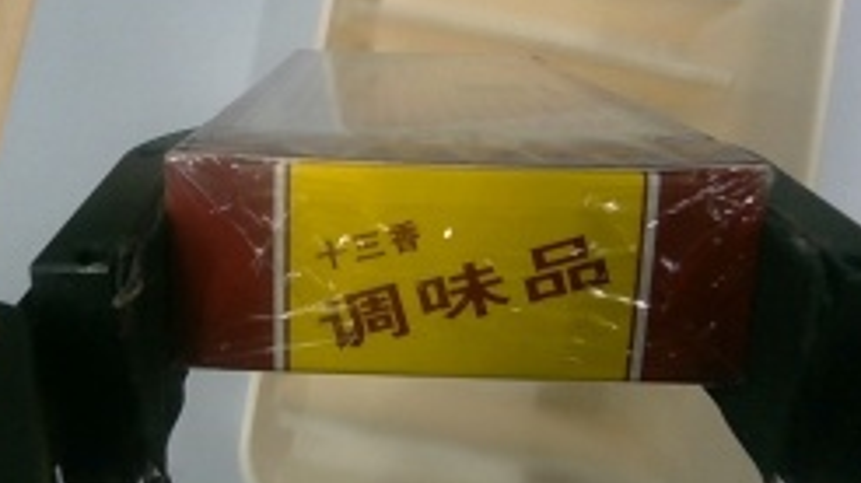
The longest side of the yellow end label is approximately 3cm.
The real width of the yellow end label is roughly 2cm.
